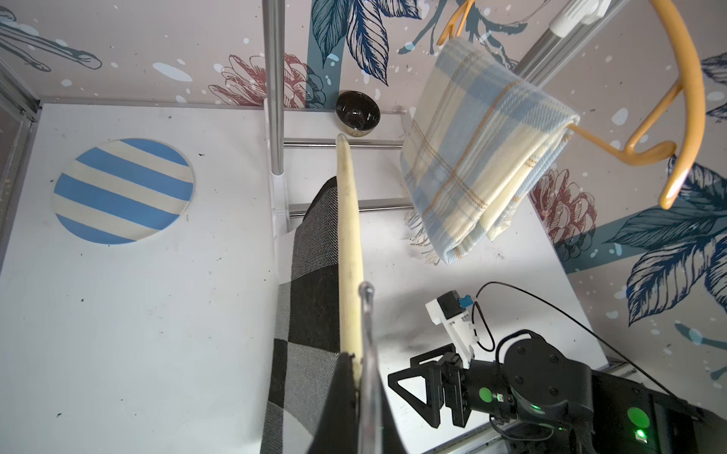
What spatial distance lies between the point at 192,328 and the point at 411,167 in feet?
1.513

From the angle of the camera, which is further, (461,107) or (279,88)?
(461,107)

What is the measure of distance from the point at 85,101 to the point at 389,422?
766mm

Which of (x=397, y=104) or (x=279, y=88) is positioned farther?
(x=397, y=104)

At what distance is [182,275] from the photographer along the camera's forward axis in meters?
0.436

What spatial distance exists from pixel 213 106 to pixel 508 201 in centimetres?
63.6

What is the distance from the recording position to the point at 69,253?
0.406 meters

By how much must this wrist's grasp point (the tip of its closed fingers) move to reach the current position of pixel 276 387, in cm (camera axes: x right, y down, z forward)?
(-12.7, 18.9, 29.7)

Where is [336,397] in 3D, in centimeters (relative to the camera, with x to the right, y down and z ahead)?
(-0.6, 4.7, 7.3)

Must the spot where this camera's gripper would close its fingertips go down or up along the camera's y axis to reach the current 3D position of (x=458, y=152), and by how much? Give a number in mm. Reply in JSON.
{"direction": "up", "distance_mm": 149}

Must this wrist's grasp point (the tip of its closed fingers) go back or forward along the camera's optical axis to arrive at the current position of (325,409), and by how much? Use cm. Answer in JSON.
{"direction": "back", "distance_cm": 2.5}

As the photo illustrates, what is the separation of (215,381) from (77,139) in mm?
489

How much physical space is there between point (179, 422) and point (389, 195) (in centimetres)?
52.9

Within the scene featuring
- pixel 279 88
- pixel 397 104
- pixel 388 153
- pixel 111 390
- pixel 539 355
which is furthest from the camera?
pixel 397 104

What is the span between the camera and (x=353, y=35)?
57.7 cm

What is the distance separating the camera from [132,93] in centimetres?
54.5

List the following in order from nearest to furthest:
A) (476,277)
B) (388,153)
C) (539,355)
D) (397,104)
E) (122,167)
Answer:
1. (539,355)
2. (122,167)
3. (476,277)
4. (388,153)
5. (397,104)

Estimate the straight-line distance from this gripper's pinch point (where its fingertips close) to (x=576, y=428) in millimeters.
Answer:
290

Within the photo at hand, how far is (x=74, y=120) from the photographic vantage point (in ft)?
1.592

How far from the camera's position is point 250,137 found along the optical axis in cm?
57.5

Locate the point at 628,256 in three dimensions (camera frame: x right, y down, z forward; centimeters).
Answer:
(64.1, 7.8, 60.4)

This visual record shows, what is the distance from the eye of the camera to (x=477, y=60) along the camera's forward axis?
36.3cm

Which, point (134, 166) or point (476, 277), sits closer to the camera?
point (134, 166)

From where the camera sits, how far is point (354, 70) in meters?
0.648

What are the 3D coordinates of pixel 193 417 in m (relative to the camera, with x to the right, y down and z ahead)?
(-0.241, 0.267, 0.371)

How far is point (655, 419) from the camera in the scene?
236mm

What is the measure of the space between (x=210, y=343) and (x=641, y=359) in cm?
93.5
